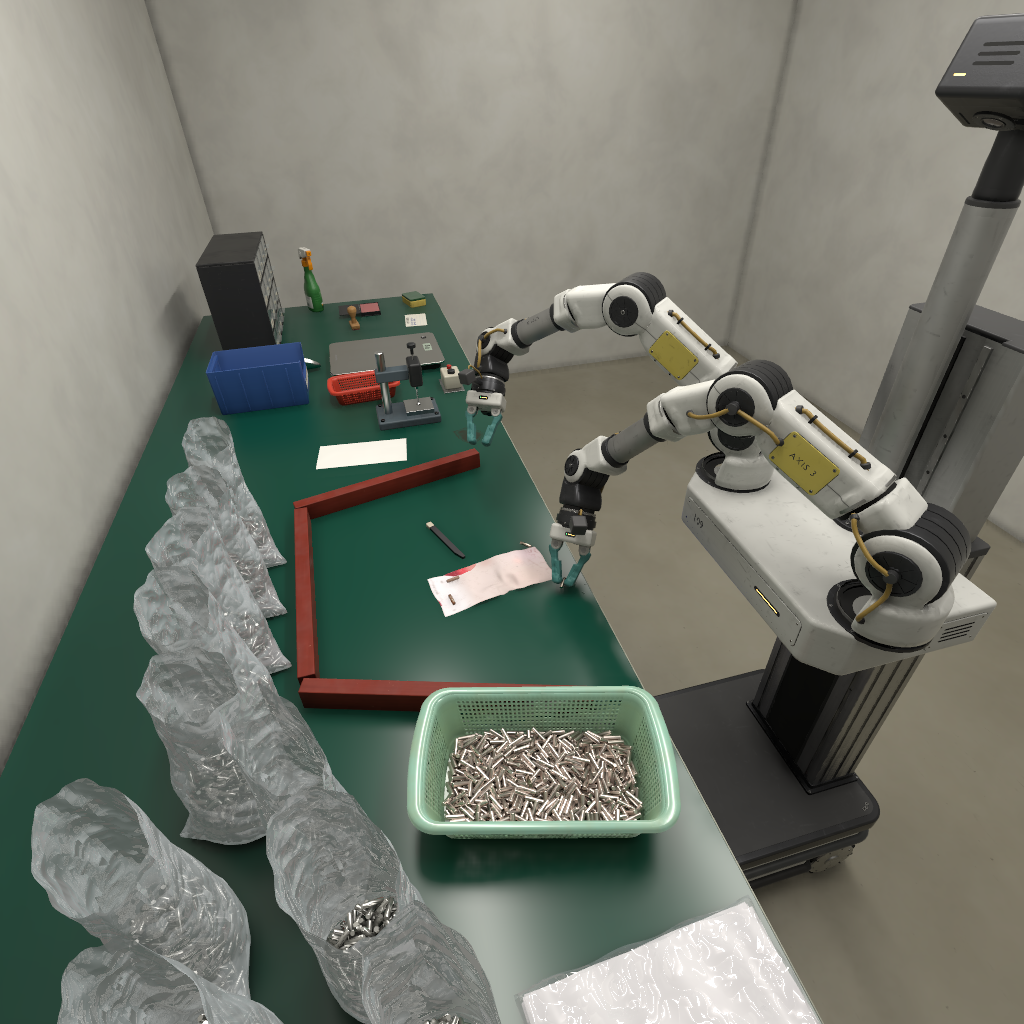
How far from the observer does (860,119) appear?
264.6 centimetres

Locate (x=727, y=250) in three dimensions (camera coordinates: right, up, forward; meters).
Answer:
(1.276, 1.549, 3.518)

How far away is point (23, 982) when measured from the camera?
0.61 metres

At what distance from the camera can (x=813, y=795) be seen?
126.6 centimetres

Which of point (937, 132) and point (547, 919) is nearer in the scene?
point (547, 919)

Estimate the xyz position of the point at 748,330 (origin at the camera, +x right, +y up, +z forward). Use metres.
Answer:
(1.458, 1.119, 3.661)

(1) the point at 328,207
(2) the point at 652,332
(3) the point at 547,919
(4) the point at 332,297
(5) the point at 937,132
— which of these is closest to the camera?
(3) the point at 547,919

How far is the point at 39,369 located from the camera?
109.7cm

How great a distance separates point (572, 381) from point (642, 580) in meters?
1.70

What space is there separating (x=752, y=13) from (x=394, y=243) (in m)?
2.04

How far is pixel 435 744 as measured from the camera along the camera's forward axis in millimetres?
764

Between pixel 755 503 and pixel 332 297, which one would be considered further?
pixel 332 297

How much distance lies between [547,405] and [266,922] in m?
2.85

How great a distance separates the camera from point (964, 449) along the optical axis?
2.651 feet

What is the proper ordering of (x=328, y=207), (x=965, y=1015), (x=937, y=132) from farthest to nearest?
(x=328, y=207), (x=937, y=132), (x=965, y=1015)

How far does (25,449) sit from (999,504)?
3.05 meters

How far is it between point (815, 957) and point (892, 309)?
2550 mm

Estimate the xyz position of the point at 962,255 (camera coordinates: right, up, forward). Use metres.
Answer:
(0.530, 0.302, 0.699)

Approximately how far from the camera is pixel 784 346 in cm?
337.4

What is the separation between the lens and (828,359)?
3071 millimetres

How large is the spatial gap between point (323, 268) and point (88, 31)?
4.524 ft

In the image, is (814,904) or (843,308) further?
(843,308)

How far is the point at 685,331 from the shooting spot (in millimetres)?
962
